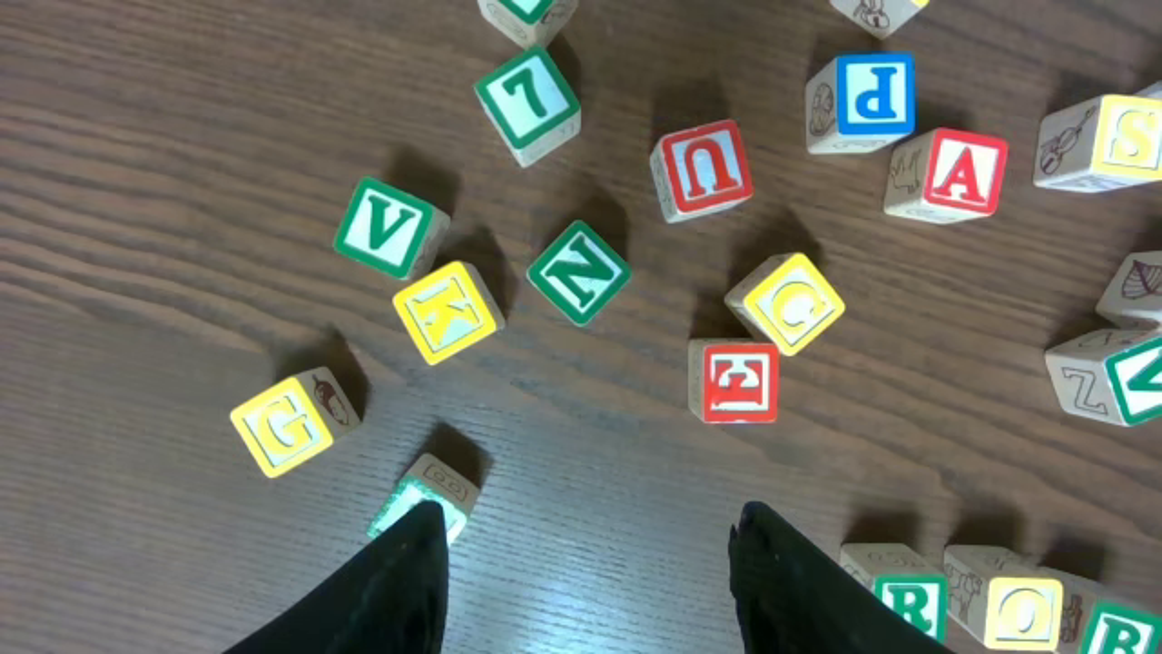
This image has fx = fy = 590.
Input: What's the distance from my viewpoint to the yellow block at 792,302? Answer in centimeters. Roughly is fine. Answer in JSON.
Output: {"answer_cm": 22}
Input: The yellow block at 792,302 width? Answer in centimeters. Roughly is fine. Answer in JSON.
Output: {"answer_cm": 3}
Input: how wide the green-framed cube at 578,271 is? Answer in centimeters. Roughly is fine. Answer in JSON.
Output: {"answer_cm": 3}
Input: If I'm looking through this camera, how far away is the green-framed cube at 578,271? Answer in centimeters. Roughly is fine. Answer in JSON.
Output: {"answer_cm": 22}
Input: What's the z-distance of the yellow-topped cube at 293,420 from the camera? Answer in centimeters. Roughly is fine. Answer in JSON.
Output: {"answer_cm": 22}
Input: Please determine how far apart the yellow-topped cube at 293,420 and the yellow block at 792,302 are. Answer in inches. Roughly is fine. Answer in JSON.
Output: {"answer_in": 8}
